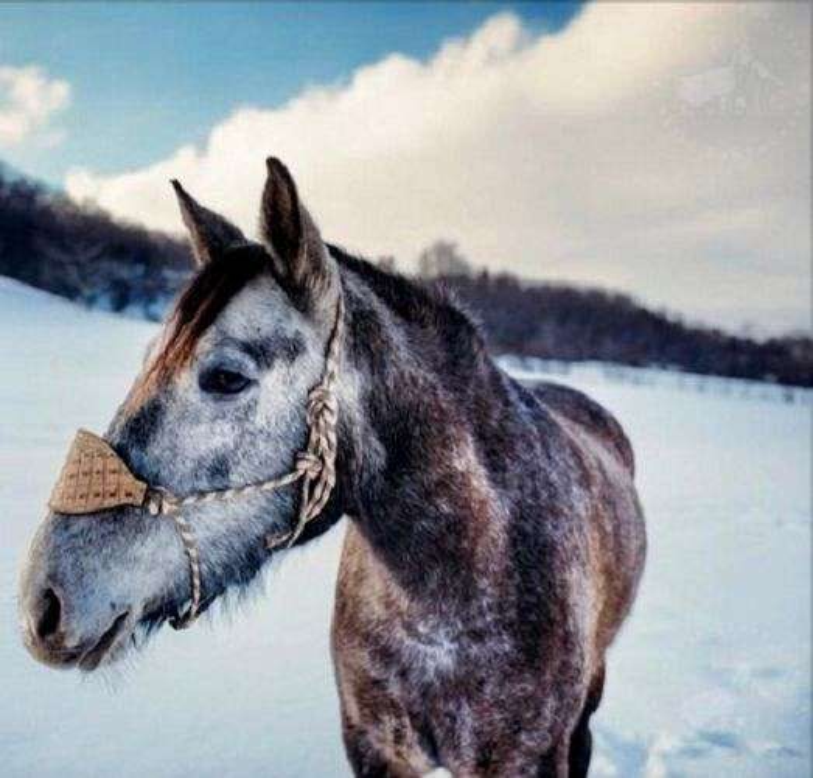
**What's the depth to the woven nose cover located at 94,480?**
approximately 109.7 cm

